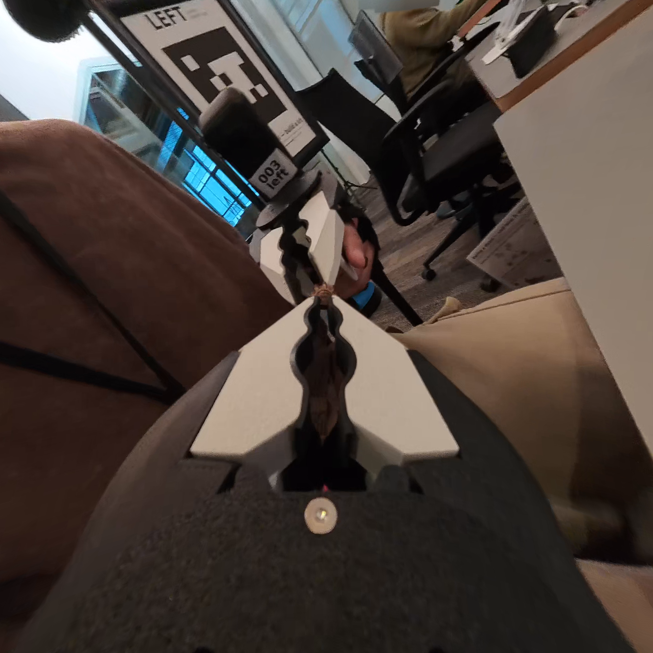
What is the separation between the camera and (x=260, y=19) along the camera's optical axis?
3838mm

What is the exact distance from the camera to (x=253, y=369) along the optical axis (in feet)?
0.288

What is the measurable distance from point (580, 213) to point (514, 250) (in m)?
0.458

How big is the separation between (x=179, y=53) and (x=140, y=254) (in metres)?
0.389

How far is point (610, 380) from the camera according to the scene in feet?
0.594

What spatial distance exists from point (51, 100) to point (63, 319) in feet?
11.707

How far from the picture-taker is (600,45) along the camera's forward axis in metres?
0.418

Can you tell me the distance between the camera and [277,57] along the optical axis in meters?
3.957

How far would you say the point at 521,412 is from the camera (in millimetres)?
208

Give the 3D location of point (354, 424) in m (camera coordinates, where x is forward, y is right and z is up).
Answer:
(0.070, 0.007, -0.025)

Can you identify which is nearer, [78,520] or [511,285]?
[78,520]

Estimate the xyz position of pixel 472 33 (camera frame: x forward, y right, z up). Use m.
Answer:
(1.501, 0.798, 1.603)

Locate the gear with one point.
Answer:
[323, 291]

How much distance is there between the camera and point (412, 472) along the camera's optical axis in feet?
0.199

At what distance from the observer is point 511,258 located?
2.131 ft

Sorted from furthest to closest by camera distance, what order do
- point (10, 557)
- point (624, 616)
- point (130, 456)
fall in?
1. point (10, 557)
2. point (624, 616)
3. point (130, 456)

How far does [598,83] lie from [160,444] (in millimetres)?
597

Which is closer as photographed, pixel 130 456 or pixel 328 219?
pixel 130 456
